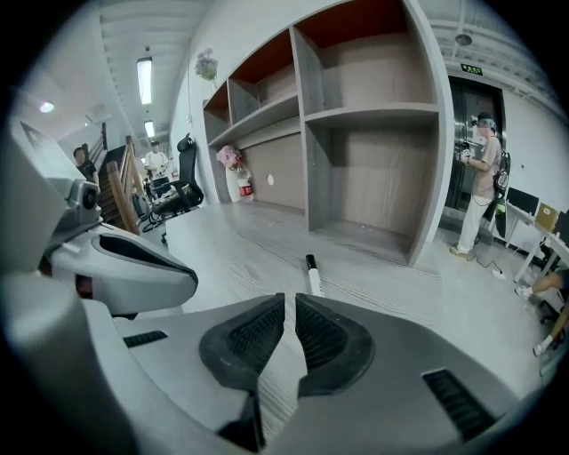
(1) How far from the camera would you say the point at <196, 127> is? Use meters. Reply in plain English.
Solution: Looking through the camera, the point at <196, 127> is about 1.048 meters away.
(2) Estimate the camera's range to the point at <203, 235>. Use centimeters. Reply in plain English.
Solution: Measured from the camera, the point at <203, 235> is 39.1 centimeters away.
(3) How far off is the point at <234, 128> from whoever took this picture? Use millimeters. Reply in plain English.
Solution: The point at <234, 128> is at a depth of 395 millimeters.
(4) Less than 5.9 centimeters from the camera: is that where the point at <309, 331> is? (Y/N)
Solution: N
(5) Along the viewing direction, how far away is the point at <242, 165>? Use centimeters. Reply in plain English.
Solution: Seen from the camera, the point at <242, 165> lies at a depth of 63.4 centimeters.
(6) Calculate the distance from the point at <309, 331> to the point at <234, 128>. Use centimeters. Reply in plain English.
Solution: The Euclidean distance from the point at <309, 331> to the point at <234, 128> measures 57.1 centimeters.
